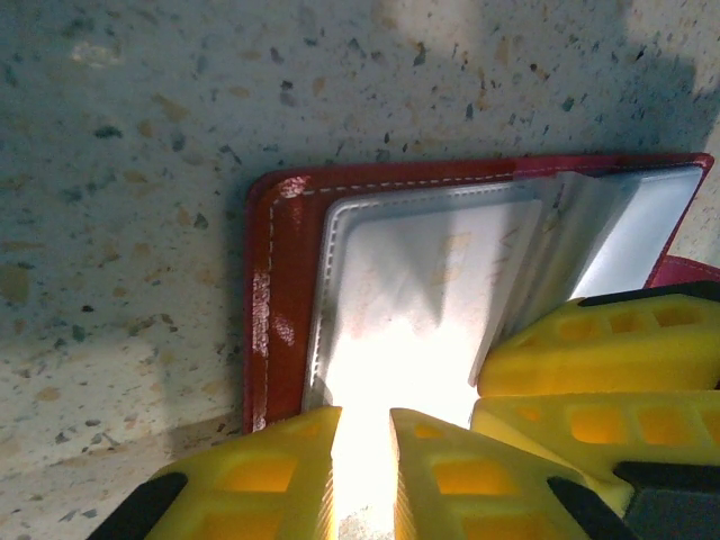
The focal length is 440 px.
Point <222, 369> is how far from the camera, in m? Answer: 0.082 metres
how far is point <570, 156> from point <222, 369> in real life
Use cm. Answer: 9.2 centimetres
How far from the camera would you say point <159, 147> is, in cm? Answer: 5.8 centimetres
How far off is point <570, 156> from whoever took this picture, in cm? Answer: 10.4 centimetres
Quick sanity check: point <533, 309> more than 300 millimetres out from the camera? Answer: no
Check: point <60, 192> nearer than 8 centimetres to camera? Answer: yes
